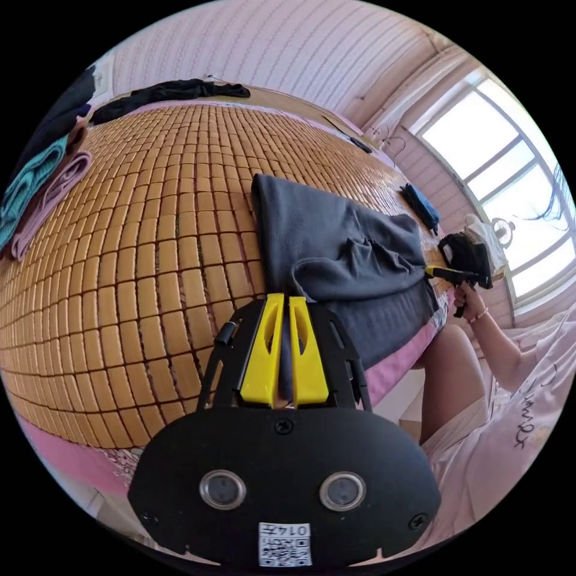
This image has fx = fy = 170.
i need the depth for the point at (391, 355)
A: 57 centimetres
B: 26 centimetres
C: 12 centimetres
B
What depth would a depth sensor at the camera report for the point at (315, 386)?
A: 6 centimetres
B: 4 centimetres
A
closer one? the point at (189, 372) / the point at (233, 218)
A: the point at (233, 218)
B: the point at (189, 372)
B
